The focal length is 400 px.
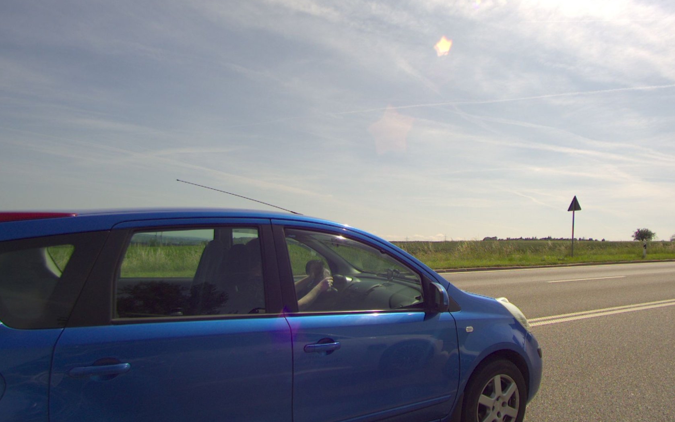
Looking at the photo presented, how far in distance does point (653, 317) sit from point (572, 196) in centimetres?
1488

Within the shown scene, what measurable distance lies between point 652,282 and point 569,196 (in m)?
9.65

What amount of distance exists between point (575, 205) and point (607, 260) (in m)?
2.87

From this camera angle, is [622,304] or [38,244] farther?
[622,304]

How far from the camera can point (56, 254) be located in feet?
5.45

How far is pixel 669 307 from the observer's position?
23.8 ft

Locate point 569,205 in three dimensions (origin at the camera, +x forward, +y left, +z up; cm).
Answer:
(1945, -1170, 25)

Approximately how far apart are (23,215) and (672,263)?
22.2 meters

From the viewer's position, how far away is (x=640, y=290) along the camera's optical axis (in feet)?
31.0

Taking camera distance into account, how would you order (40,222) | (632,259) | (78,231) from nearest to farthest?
(40,222), (78,231), (632,259)

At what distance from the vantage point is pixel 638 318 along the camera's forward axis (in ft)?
20.6

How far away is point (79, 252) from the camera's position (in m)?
1.72

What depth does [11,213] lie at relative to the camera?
1.84 m

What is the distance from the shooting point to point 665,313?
21.8ft

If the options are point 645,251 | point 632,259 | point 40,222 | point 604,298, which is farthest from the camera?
point 645,251

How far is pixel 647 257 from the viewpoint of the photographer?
20085 millimetres

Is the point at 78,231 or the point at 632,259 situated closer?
the point at 78,231

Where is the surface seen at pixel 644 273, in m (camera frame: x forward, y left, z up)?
(12.90, -10.40, -2.05)

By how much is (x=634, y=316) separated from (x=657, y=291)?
3842 millimetres

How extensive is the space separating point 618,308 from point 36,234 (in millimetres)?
8636

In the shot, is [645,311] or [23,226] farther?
[645,311]

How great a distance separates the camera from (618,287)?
9.71 metres

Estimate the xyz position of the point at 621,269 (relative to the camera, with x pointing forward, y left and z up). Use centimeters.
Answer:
(1447, -1076, -212)
